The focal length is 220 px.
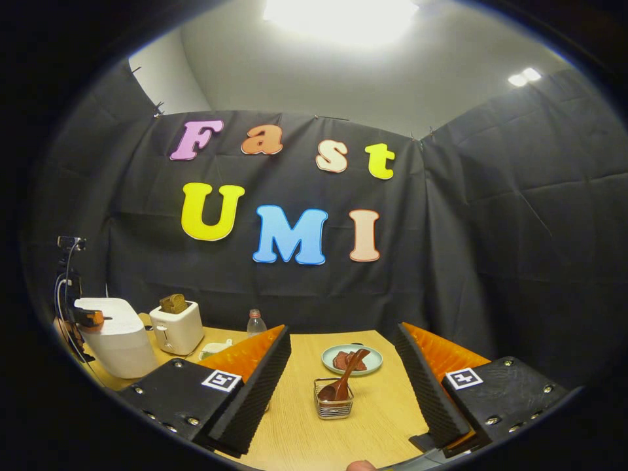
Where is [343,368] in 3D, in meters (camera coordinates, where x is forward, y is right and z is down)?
(0.518, 0.075, 0.462)

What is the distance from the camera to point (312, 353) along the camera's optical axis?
654mm

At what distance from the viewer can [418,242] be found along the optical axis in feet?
3.539

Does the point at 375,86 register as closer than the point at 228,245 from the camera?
No

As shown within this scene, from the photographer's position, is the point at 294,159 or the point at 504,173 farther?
the point at 294,159

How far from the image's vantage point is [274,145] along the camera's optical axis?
1.085 metres

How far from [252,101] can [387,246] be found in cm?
275.5

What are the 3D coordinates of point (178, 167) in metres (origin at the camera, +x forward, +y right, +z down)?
(0.958, -0.788, -0.432)

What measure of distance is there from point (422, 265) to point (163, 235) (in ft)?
4.665

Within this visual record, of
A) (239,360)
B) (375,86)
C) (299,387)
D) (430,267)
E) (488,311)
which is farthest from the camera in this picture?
(375,86)

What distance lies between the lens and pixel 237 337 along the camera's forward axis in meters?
0.734

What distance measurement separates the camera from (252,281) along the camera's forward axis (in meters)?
0.960

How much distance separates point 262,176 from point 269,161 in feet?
0.350

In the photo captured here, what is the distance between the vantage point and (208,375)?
0.216 feet

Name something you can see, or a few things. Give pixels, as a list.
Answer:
- counter (381, 419)
- chopstick holder (333, 404)

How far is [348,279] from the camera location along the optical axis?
102.9cm

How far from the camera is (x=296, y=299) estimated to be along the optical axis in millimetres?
975

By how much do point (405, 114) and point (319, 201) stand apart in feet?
6.212
